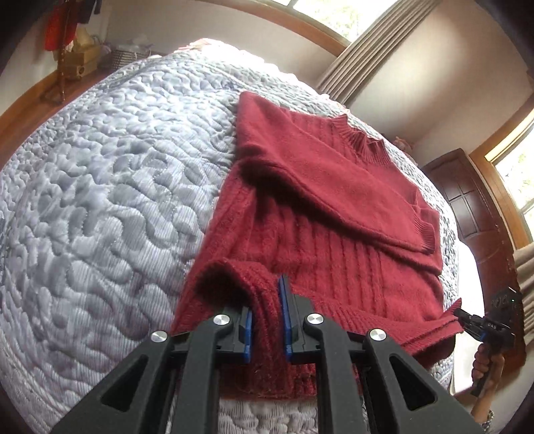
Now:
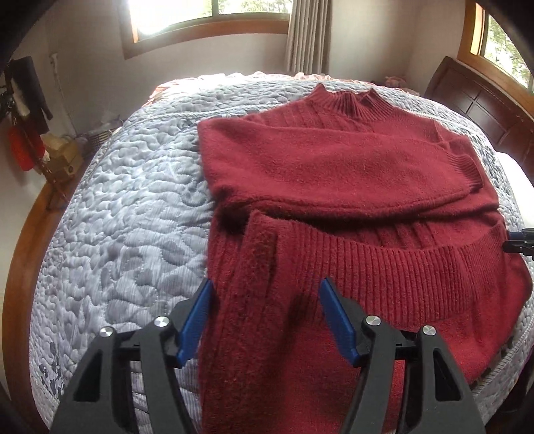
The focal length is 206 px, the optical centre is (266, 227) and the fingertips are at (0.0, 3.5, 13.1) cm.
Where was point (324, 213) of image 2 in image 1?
[316, 201]
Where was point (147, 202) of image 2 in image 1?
[183, 126]
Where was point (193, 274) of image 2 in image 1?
[205, 196]
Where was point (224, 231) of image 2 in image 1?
[241, 178]
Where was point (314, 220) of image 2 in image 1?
[307, 202]
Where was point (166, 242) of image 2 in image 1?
[190, 162]
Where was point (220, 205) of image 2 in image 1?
[247, 158]
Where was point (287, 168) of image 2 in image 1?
[297, 160]
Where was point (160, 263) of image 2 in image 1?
[181, 175]
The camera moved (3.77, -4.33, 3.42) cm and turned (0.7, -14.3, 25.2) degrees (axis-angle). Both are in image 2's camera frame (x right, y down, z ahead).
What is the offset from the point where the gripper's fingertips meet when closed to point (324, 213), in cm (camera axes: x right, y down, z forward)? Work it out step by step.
Match in image 1: (316, 201)
Lens distortion: small
Corrected for the turn = (316, 201) rotated by (-0.7, 14.3, -25.2) degrees = (356, 169)
Disparity in y = 169 - 213 = -44 px
Pixels from centre = 169 - 227 = -58 px
Depth = (focal length * move down - pixels from centre * move ahead) / disparity = (206 * (-4.33) - (-58) * 3.42) / (-44) = (-891.98 - (-198.36)) / (-44) = -693.62 / (-44) = 15.8 cm
Right of the camera ~ 4.6 cm
Down from the camera ~ -1.1 cm
Offset = (right, down, depth) - fingertips = (4.6, -1.1, 15.8) - (0.0, 3.5, 13.1) = (4.6, -4.6, 2.7) cm
Would the fingertips close on that exact spot? no
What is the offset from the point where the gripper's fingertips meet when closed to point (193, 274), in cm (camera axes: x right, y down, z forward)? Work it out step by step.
Match in image 1: (205, 196)
Lens distortion: small
Corrected for the turn = (205, 196) rotated by (-0.7, 14.3, -25.2) degrees = (250, 217)
Disparity in x = 250 - 193 = 57 px
Pixels from centre = 250 - 266 = -16 px
Depth = (focal length * move right - pixels from centre * move ahead) / disparity = (206 * 3.77 - (-16) * 3.42) / 57 = (776.62 - (-54.72)) / 57 = 831.34 / 57 = 14.6 cm
Right of the camera ~ -5.5 cm
Down from the camera ~ 3.5 cm
Offset = (right, down, depth) - fingertips = (-5.5, 3.5, 14.6) - (0.0, 3.5, 13.1) = (-5.5, 0.0, 1.5) cm
Would the fingertips close on that exact spot? no
